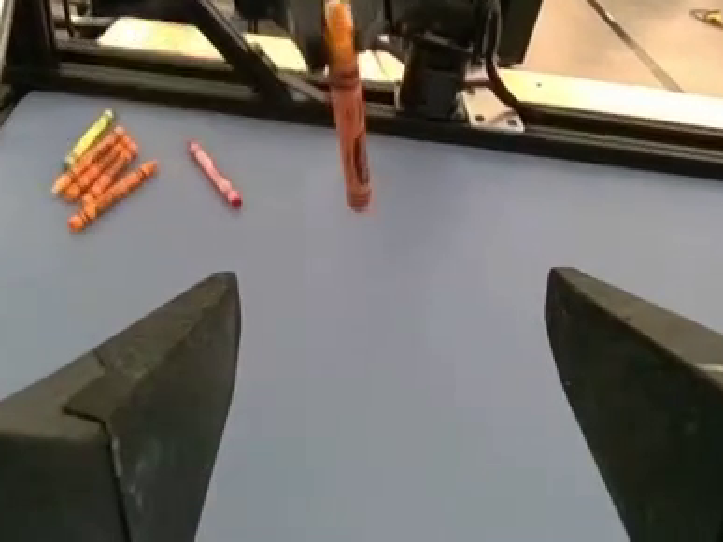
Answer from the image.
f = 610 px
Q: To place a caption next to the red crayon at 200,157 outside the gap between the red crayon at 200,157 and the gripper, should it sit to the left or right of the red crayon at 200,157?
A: left
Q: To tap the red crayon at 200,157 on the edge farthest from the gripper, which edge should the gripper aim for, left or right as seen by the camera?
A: left
